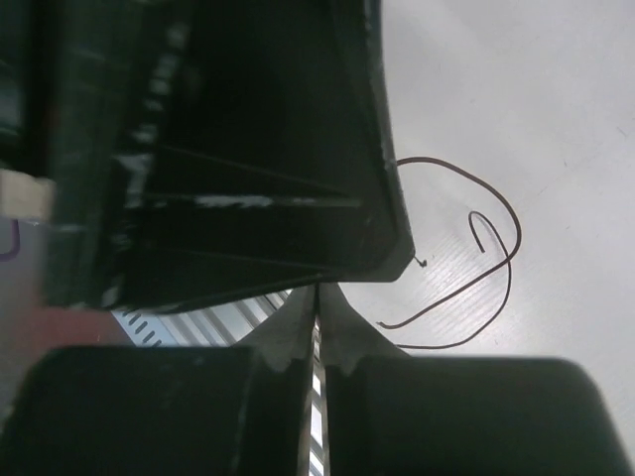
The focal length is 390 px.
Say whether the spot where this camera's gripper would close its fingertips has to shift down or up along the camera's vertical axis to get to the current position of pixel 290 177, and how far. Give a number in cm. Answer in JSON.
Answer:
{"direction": "up", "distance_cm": 3.0}

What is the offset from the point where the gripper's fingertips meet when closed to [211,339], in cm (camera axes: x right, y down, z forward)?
(-10.0, 7.9, 21.0)

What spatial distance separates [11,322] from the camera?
15.96 inches

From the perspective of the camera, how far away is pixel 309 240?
0.089 metres

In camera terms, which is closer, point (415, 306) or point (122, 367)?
point (122, 367)

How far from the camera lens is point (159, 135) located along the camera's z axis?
6.6 cm

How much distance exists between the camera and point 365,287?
0.333m

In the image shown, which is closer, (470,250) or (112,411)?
(112,411)

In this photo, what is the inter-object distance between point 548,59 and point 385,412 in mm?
365

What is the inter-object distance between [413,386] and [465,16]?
0.365 metres

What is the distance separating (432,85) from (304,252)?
0.285 m

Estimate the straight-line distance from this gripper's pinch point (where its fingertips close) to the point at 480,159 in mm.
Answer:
228

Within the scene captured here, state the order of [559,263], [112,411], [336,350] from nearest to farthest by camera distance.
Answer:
1. [112,411]
2. [336,350]
3. [559,263]

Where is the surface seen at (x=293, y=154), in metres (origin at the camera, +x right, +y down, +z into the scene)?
(-0.006, -0.017, 0.080)

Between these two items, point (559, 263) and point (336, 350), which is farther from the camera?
point (559, 263)

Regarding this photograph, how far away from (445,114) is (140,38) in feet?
1.002

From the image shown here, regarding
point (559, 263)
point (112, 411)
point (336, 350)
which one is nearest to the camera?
point (112, 411)

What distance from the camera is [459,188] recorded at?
0.319 metres

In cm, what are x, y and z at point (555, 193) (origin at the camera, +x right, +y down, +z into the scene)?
(18.6, -3.3, 30.6)

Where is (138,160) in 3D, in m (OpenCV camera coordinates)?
(-0.030, -0.013, 0.064)

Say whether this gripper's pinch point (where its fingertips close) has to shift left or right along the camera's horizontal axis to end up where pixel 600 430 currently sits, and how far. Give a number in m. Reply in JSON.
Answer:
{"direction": "right", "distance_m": 0.024}

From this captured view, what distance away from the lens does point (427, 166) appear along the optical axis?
324 millimetres

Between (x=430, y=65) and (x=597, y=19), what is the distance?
0.427ft

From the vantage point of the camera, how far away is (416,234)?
1.064 feet

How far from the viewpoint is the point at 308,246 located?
9.0 cm

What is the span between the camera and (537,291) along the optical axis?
30.3 cm

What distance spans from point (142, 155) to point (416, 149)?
0.290 metres
